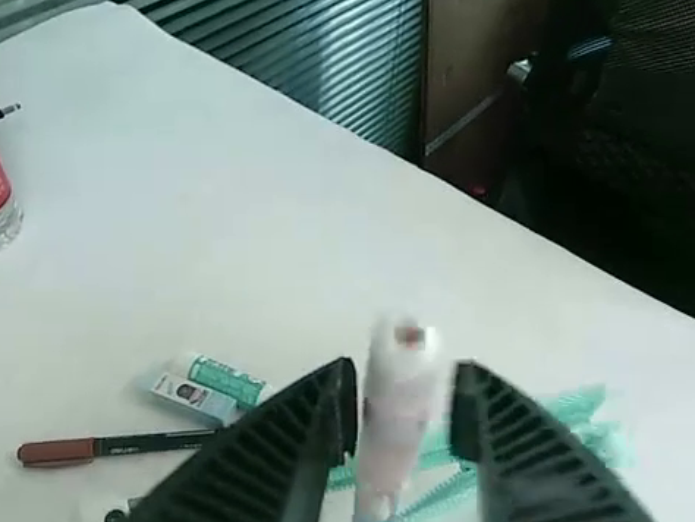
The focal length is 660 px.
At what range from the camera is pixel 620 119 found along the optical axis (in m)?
0.701

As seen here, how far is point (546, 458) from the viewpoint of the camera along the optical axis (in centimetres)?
10.5

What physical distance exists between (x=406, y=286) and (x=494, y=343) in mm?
77

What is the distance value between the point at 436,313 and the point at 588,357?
111mm

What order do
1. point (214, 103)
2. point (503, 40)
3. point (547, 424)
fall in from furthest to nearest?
point (503, 40), point (214, 103), point (547, 424)

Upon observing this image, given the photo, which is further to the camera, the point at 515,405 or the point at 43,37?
the point at 43,37

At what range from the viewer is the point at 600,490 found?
0.097 metres

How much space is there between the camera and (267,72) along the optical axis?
966 mm

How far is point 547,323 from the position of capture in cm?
46.6

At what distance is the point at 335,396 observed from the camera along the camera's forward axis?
0.131m

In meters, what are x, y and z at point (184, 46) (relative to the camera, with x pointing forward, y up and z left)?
(0.662, 0.206, 0.156)

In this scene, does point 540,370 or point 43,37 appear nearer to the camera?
point 540,370

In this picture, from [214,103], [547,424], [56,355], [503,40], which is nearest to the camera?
[547,424]

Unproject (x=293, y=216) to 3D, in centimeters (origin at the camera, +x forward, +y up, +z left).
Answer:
(52.3, 3.5, 4.1)

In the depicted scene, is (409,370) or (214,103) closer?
(409,370)

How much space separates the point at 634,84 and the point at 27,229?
1.877 feet

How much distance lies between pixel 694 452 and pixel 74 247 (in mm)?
446

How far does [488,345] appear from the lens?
1.482 feet

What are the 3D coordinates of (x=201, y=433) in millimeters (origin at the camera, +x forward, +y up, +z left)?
(399, -102, 86)

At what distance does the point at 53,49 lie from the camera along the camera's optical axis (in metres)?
0.647

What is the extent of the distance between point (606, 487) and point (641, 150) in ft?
2.247

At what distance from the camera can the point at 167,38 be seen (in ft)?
2.191

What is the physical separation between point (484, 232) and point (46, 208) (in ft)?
1.086
